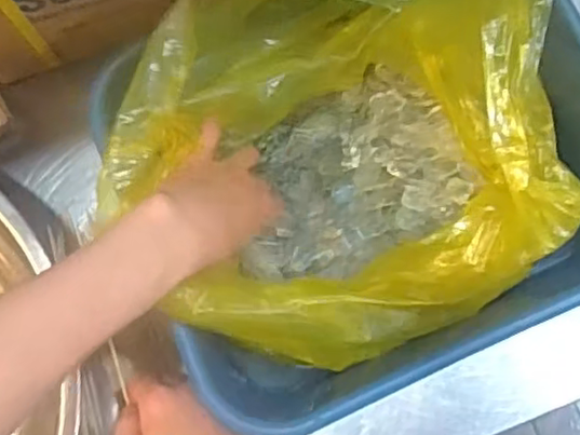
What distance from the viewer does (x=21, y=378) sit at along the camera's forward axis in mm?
340

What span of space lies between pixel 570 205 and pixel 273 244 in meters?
0.237

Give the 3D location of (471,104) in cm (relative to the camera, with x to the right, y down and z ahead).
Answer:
(11.9, -7.4, 46.1)

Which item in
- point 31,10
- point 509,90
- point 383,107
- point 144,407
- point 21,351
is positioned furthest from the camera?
point 383,107

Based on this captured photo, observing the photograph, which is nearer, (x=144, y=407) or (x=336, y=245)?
(x=144, y=407)

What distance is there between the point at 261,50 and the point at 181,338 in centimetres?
24.1

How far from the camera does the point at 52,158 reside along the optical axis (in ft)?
2.171

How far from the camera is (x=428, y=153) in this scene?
58.0 cm

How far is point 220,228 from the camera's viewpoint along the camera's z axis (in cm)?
46.1

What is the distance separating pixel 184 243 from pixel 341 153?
21.7 cm

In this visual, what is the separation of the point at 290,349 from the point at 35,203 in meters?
0.280

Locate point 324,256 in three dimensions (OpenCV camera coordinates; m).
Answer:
(0.028, 0.032, 0.583)

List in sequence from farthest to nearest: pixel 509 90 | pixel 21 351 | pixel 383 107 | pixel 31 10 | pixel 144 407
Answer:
pixel 383 107 → pixel 31 10 → pixel 144 407 → pixel 509 90 → pixel 21 351

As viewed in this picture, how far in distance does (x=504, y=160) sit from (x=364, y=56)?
0.181 metres

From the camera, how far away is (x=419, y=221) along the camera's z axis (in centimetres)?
57.3

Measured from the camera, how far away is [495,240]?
45.6 cm

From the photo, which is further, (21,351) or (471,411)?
(471,411)

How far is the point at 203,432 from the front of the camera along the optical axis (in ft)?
1.525

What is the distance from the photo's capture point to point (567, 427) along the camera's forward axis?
1361 mm

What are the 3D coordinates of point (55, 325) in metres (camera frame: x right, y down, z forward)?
(-0.121, 0.056, 0.363)

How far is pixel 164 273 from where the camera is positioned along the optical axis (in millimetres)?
413

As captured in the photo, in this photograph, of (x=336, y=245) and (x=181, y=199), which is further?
(x=336, y=245)

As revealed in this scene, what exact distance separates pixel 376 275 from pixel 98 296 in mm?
221
